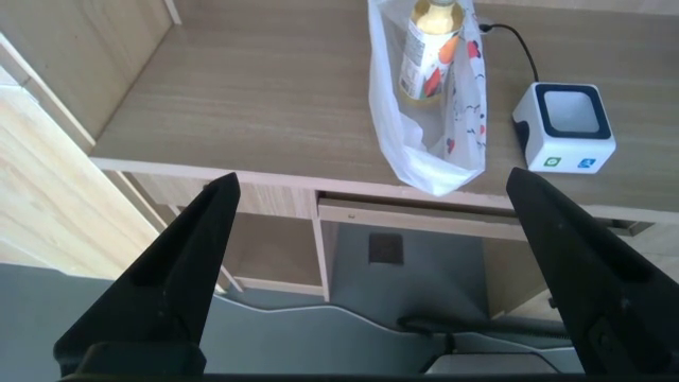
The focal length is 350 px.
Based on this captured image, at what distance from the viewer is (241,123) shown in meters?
0.523

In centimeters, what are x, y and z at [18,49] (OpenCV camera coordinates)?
(-35.6, -16.6, 38.6)

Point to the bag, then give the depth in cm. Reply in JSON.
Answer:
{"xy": [398, 138], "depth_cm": 41.4}

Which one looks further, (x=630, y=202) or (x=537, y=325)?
(x=537, y=325)

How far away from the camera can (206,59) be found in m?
0.604

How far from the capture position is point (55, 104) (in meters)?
0.444

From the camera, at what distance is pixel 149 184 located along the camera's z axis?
0.561 m

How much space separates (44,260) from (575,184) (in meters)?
1.297

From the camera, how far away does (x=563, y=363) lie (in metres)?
1.008

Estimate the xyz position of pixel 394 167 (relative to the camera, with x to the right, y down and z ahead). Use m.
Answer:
(0.067, -0.038, 0.431)

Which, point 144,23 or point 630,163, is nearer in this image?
point 630,163

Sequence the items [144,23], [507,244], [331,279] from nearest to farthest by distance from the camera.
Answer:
1. [144,23]
2. [507,244]
3. [331,279]

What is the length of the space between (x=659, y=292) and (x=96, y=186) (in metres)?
0.689

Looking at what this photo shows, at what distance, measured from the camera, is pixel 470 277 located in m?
1.137

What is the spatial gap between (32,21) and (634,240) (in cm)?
86.0

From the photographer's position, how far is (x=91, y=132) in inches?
19.58

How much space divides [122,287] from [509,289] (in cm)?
101.9

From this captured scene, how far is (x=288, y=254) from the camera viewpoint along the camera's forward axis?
105.0 cm
